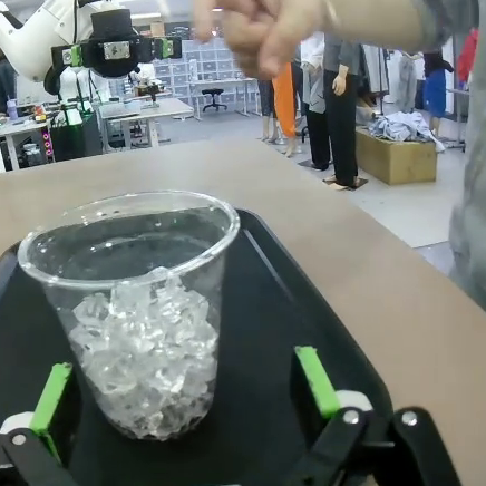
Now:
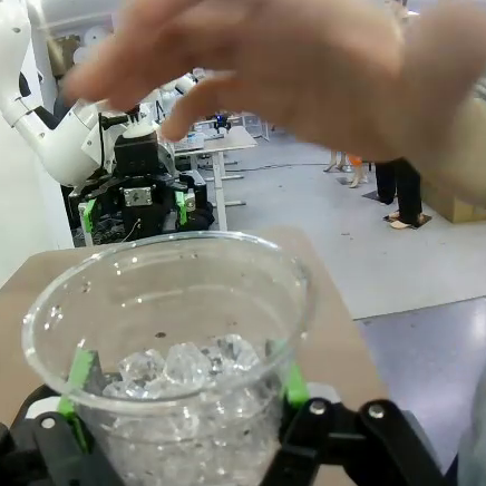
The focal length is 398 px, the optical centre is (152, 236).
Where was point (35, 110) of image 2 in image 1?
[3, 13]
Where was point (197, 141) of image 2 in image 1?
[134, 107]
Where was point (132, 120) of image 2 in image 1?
out of view
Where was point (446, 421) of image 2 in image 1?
hidden
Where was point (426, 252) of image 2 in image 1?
[364, 210]
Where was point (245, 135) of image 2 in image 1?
[180, 104]
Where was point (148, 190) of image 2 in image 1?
[125, 44]
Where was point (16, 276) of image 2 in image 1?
out of view
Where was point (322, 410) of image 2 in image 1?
on the gripper
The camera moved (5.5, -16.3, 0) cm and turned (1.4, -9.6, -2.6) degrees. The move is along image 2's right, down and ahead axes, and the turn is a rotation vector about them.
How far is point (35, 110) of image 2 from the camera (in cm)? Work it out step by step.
In image 1: (3, 13)
Lens distortion: too large to triangulate
Estimated depth ≈ 59.7 cm
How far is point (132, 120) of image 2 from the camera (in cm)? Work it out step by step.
In image 1: out of view, so can't triangulate
Estimated depth ≈ 47.6 cm
